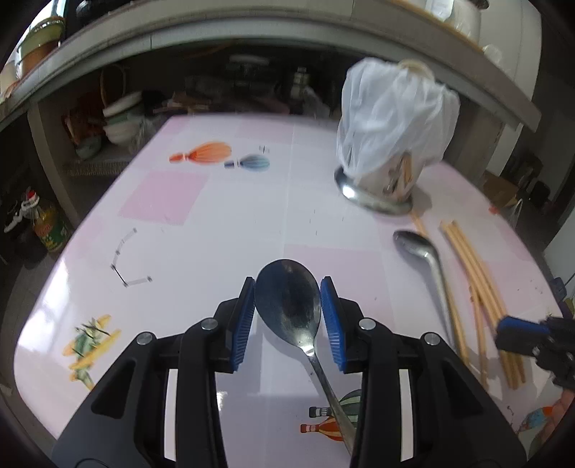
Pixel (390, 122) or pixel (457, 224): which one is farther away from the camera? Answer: pixel (457, 224)
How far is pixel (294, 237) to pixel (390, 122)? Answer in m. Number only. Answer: 0.146
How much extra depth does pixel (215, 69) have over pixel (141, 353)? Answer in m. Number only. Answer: 0.568
